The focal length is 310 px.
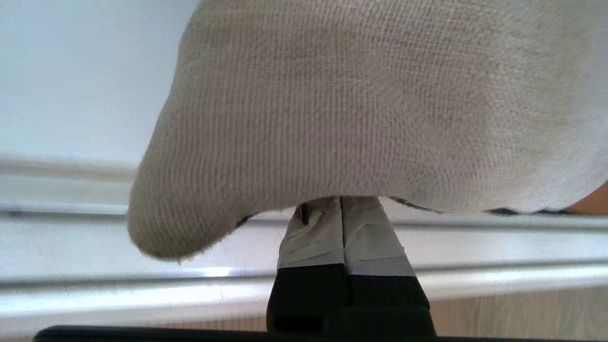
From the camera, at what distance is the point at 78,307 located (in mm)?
208

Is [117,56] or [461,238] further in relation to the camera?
[461,238]

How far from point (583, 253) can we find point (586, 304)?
0.758 ft

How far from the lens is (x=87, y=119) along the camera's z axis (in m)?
0.20

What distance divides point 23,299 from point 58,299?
1.8cm

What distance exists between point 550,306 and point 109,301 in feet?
2.07

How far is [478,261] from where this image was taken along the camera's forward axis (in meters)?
0.34

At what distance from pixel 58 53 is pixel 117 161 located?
0.235 ft

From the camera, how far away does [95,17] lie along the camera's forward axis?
7.47 inches

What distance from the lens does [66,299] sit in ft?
0.68

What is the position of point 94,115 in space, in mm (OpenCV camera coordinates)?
(-136, -39, 199)

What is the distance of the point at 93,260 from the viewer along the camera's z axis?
210mm

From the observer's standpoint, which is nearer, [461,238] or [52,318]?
[52,318]

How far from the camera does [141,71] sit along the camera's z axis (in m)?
0.20

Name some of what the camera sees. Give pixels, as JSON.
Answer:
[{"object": "cream panel", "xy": [380, 94]}]

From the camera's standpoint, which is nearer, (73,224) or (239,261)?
(73,224)

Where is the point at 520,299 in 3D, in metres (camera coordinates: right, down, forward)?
(0.340, 0.195, 0.484)

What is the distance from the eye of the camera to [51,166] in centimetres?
19.7
